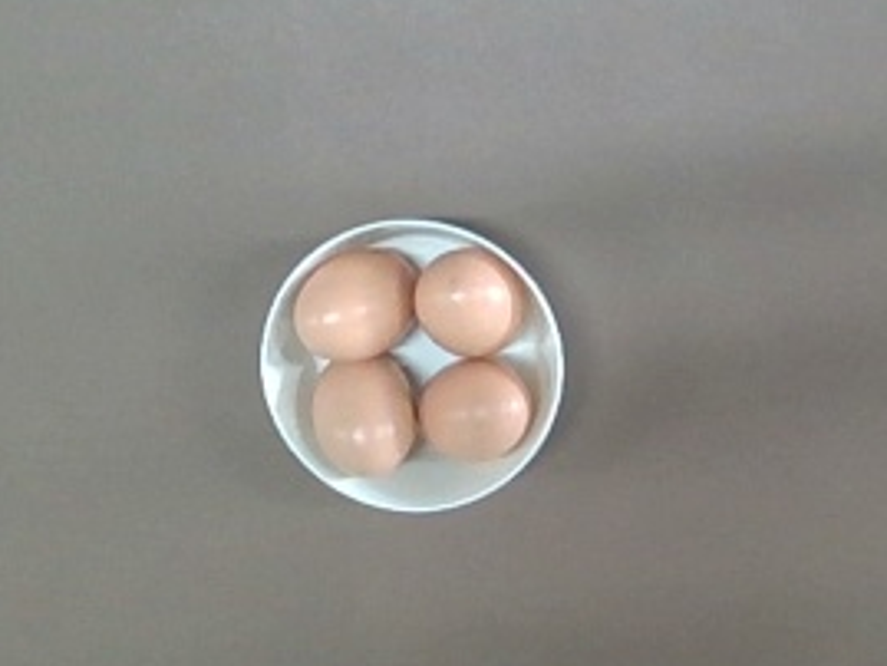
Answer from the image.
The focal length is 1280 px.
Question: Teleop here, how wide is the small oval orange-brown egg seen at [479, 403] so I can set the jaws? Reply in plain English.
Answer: 0.04 metres

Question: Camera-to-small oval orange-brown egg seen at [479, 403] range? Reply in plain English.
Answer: About 0.51 metres.

